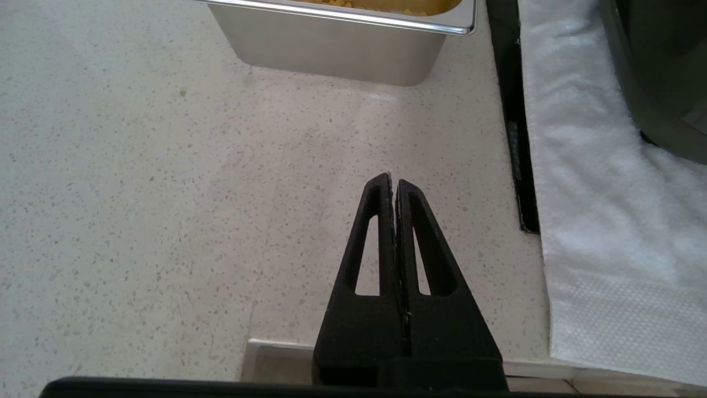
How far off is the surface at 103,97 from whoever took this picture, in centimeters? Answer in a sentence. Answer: Relative to the camera, the surface at 103,97 sits at a depth of 38.5cm.
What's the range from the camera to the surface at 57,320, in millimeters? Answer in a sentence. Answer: The distance from the camera to the surface at 57,320 is 282mm.
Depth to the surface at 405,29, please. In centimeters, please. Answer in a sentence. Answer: The estimated depth of the surface at 405,29 from the camera is 29.7cm.
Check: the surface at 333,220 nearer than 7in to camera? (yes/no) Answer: no
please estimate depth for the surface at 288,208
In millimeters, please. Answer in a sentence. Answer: The surface at 288,208 lies at roughly 323mm from the camera.
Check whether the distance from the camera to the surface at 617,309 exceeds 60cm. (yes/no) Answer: no
